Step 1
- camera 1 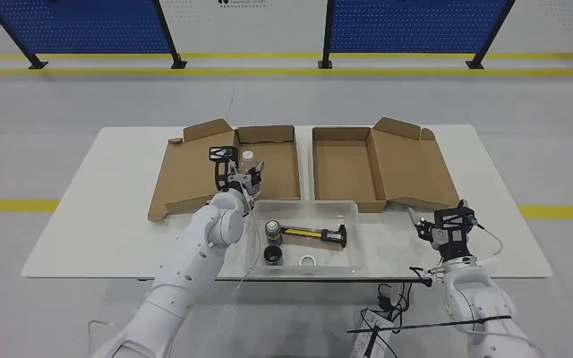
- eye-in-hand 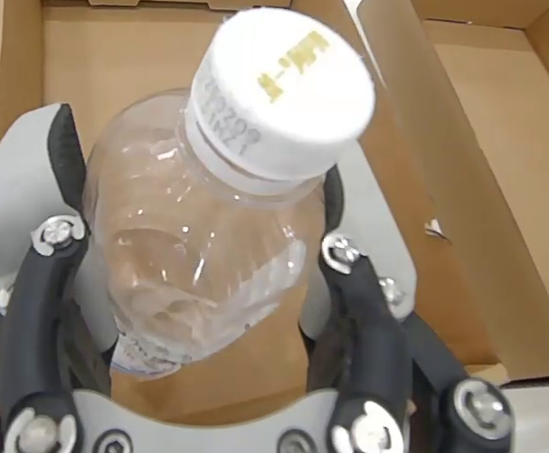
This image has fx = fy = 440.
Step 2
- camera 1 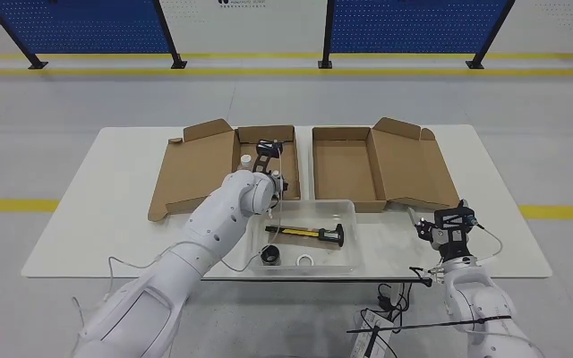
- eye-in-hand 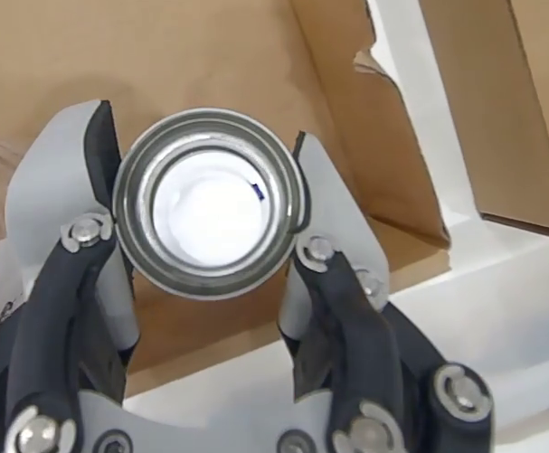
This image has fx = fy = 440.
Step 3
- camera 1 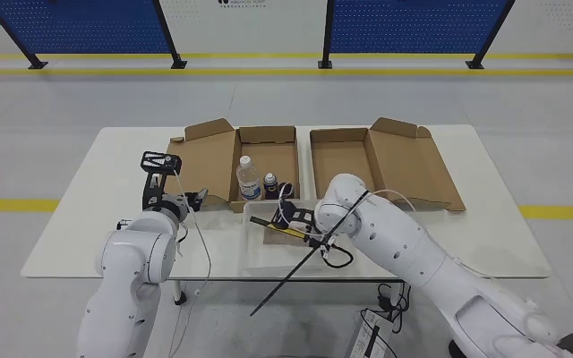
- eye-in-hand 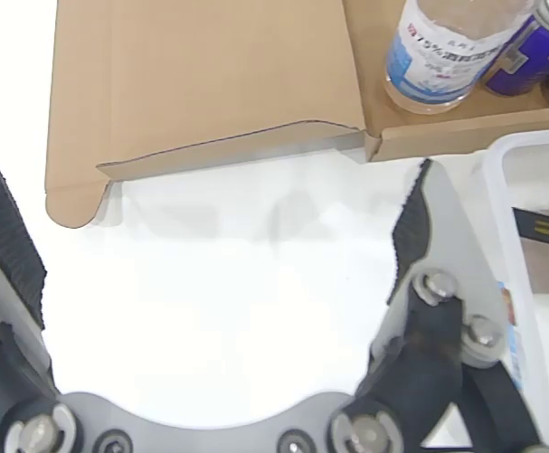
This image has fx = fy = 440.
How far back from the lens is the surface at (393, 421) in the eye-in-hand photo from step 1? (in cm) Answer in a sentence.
The estimated depth of the surface at (393, 421) in the eye-in-hand photo from step 1 from the camera is 7.1 centimeters.
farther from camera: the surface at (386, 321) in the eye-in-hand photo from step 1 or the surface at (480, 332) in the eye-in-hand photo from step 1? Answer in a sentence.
Of the surface at (386, 321) in the eye-in-hand photo from step 1 and the surface at (480, 332) in the eye-in-hand photo from step 1, the more distant from the viewpoint is the surface at (480, 332) in the eye-in-hand photo from step 1.
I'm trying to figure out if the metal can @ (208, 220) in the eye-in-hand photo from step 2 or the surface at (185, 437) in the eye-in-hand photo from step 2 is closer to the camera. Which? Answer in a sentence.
Between the metal can @ (208, 220) in the eye-in-hand photo from step 2 and the surface at (185, 437) in the eye-in-hand photo from step 2, the one that comes first in depth is the surface at (185, 437) in the eye-in-hand photo from step 2.
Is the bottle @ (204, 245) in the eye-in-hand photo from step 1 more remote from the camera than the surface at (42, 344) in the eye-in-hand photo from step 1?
Yes
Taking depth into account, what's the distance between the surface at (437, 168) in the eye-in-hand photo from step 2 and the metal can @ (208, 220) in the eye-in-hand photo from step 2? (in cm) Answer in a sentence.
As the crow flies, the surface at (437, 168) in the eye-in-hand photo from step 2 to the metal can @ (208, 220) in the eye-in-hand photo from step 2 is 15.5 centimeters.
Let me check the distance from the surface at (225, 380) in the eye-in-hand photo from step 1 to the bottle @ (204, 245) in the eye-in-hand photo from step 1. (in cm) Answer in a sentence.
The real-world distance between the surface at (225, 380) in the eye-in-hand photo from step 1 and the bottle @ (204, 245) in the eye-in-hand photo from step 1 is approximately 15.8 centimeters.
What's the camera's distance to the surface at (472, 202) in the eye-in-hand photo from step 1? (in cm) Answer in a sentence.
From the lens, the surface at (472, 202) in the eye-in-hand photo from step 1 is about 28.8 centimeters away.
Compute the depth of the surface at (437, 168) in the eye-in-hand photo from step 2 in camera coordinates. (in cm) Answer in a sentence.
The distance between the lens and the surface at (437, 168) in the eye-in-hand photo from step 2 is 22.2 centimeters.
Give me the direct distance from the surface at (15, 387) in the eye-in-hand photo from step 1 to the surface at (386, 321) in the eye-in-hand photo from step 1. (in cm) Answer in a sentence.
The segment joining the surface at (15, 387) in the eye-in-hand photo from step 1 and the surface at (386, 321) in the eye-in-hand photo from step 1 has a length of 6.5 centimeters.
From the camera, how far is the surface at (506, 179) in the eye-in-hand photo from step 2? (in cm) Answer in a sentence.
Measured from the camera, the surface at (506, 179) in the eye-in-hand photo from step 2 is 19.2 centimeters away.
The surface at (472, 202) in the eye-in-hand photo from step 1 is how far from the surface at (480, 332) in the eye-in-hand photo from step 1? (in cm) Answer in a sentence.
The 3D distance between the surface at (480, 332) in the eye-in-hand photo from step 1 and the surface at (472, 202) in the eye-in-hand photo from step 1 comes to 9.1 centimeters.
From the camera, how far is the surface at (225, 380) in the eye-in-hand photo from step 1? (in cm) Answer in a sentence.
Measured from the camera, the surface at (225, 380) in the eye-in-hand photo from step 1 is 23.9 centimeters away.
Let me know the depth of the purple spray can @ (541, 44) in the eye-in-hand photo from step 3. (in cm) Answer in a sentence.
The distance from the camera to the purple spray can @ (541, 44) in the eye-in-hand photo from step 3 comes out to 27.6 centimeters.
